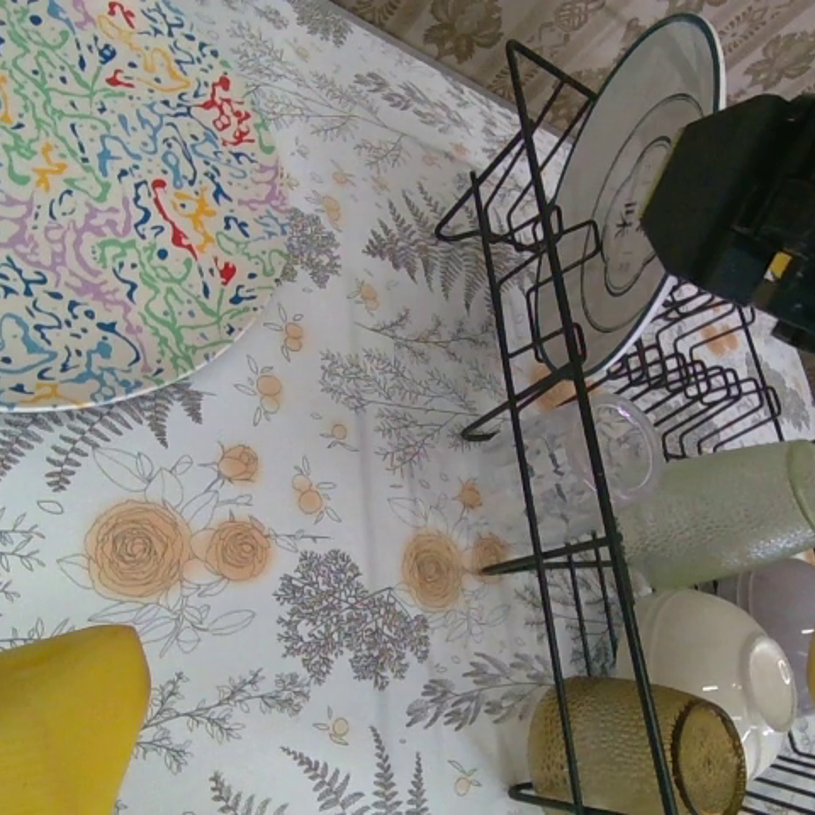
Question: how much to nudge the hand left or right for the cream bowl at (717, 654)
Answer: 0.136 meters right

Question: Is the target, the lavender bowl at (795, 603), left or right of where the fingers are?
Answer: right

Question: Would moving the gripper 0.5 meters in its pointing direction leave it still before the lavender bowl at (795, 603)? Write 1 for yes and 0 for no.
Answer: 0

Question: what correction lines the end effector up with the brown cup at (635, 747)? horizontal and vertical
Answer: 0.073 meters right, 0.182 meters down

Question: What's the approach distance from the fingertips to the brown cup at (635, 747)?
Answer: 0.121 meters

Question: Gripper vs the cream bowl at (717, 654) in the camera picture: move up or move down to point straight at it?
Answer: down

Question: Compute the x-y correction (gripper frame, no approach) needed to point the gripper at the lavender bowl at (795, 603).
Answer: 0.210 meters right, 0.222 meters down

